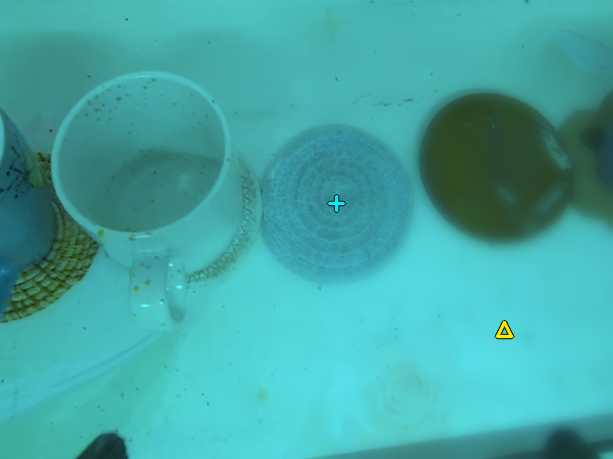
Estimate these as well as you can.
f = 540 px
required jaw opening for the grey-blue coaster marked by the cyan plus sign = 105 millimetres
